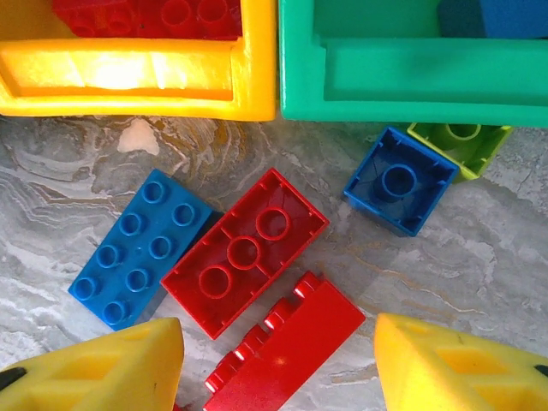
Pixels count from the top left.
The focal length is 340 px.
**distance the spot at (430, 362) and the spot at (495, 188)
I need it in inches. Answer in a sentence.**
In the real scene, the spot at (430, 362) and the spot at (495, 188) are separated by 4.4 inches, point to point.

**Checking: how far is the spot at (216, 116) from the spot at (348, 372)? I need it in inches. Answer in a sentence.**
The vector from the spot at (216, 116) to the spot at (348, 372) has a length of 4.7 inches.

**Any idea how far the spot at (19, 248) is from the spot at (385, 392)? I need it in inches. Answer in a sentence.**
The distance separating the spot at (19, 248) and the spot at (385, 392) is roughly 6.9 inches.

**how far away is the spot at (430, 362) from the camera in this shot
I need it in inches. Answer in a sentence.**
The distance between the lens and the spot at (430, 362) is 2.5 inches.

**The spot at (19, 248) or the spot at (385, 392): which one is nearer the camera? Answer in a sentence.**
Comparing the spot at (19, 248) with the spot at (385, 392), the nearer to the camera is the spot at (385, 392).

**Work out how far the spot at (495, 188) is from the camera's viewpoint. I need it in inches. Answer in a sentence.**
The spot at (495, 188) appears at a camera distance of 5.7 inches.

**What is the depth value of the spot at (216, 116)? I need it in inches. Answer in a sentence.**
The spot at (216, 116) is at a depth of 5.0 inches.

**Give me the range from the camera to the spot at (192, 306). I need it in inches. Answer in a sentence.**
The spot at (192, 306) sits 5.1 inches from the camera.

